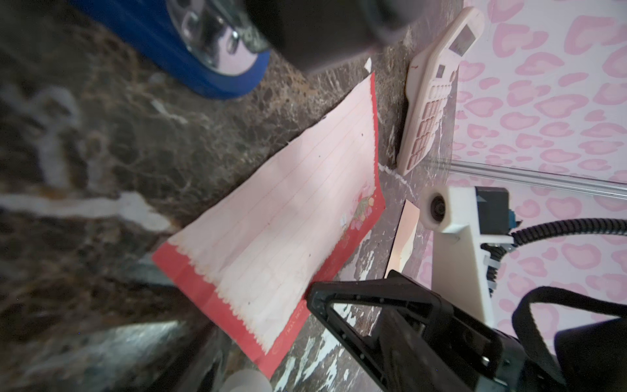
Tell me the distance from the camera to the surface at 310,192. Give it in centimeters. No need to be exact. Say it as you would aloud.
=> Thirteen centimetres
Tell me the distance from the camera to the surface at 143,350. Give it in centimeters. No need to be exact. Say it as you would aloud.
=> Seven centimetres
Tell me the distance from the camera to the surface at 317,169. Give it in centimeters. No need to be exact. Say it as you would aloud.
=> Thirteen centimetres
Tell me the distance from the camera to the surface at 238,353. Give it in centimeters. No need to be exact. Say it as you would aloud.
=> Eleven centimetres
